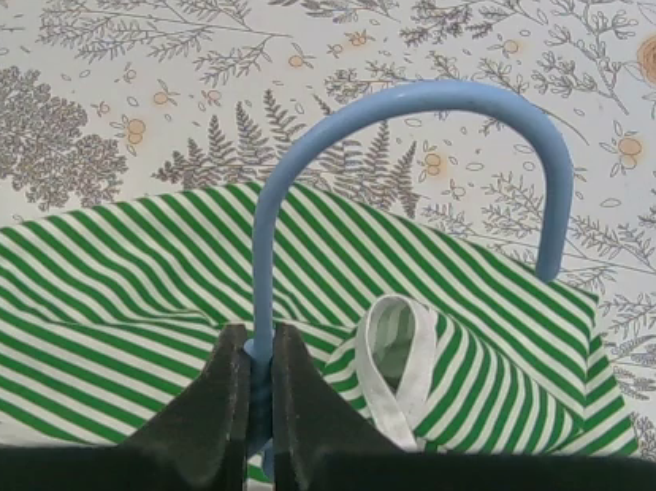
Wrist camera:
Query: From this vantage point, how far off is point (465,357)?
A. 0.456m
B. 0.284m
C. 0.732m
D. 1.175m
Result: B.
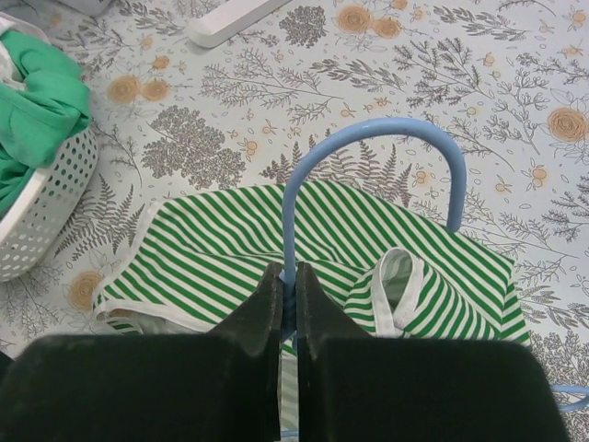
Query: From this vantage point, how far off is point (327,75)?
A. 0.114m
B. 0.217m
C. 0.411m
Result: C.
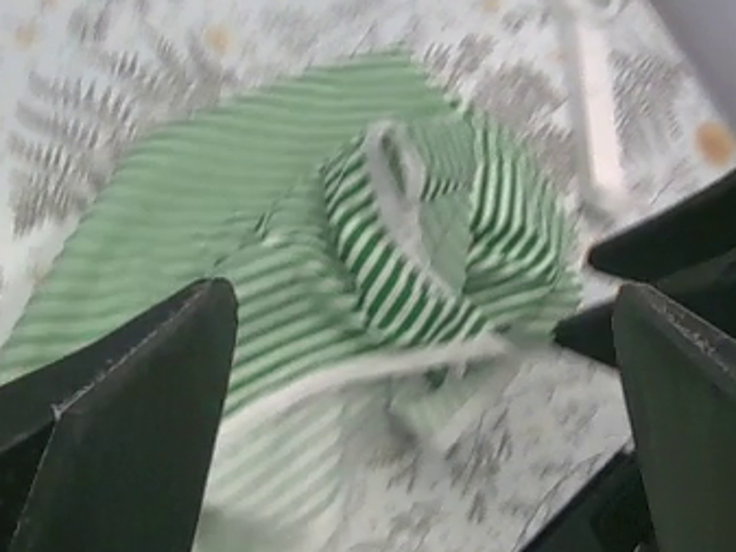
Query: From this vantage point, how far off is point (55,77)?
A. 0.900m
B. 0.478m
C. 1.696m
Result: B.
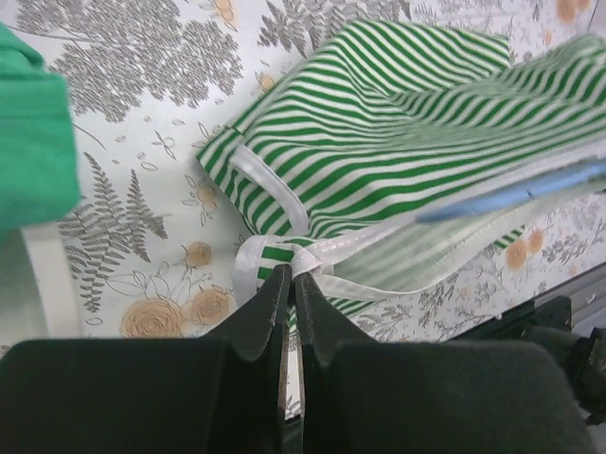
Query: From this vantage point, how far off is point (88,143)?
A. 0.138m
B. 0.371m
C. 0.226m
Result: C.
